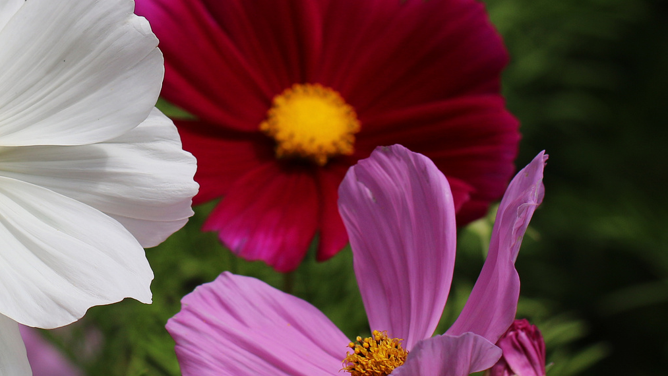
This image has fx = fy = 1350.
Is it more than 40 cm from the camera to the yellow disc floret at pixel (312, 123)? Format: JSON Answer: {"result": false}
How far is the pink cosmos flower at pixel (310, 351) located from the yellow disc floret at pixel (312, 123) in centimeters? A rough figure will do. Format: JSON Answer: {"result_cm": 5}
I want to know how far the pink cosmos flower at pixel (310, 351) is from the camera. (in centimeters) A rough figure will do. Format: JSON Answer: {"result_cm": 21}
